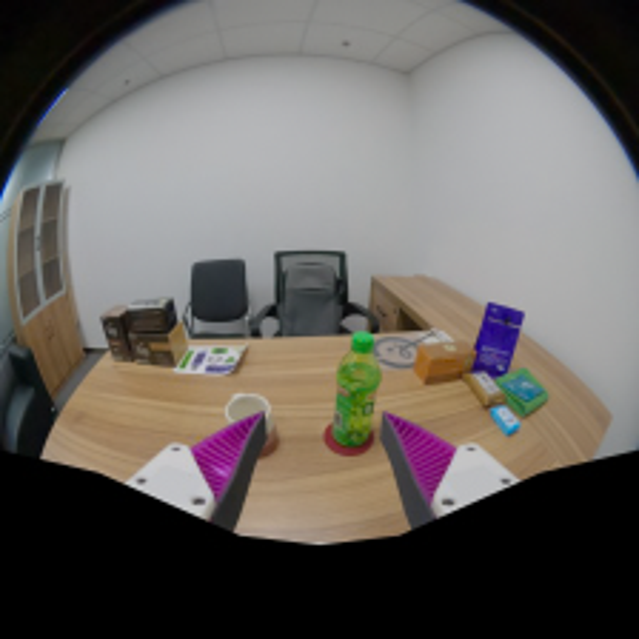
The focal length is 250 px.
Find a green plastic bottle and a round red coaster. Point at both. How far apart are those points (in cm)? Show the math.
Green plastic bottle: at (358, 392), depth: about 33.3 cm
Round red coaster: at (346, 449), depth: about 38.0 cm
Offset in the image plane: about 12.0 cm
Depth offset = 38.0 - 33.3 = 4.7 cm
Straight-line distance = sqrt(offset in the image plane^2 + depth offset^2) = sqrt(12.0^2 + 4.7^2) = 12.9 cm
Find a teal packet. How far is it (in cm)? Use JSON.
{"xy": [523, 392], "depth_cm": 42.6}
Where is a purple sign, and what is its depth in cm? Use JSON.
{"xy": [503, 338], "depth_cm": 51.9}
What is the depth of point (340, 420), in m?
0.366
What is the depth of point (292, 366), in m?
0.612
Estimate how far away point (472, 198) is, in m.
1.049
